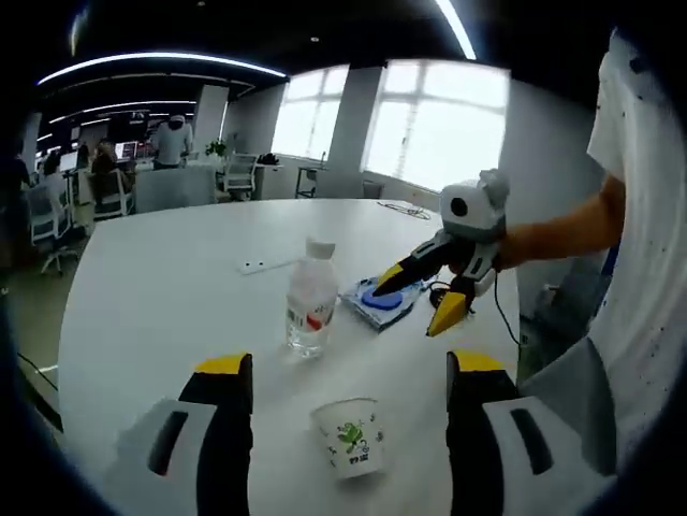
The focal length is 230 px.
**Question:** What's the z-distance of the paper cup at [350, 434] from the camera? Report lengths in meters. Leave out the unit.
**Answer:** 0.156

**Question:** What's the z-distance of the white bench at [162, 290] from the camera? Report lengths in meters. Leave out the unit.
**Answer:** 0.320

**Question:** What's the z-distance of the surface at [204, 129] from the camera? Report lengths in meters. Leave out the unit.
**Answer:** 4.063

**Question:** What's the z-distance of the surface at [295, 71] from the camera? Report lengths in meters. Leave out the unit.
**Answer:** 3.347

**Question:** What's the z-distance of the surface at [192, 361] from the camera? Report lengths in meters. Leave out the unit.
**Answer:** 0.225

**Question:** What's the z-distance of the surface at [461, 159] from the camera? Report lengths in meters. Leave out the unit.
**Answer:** 2.146

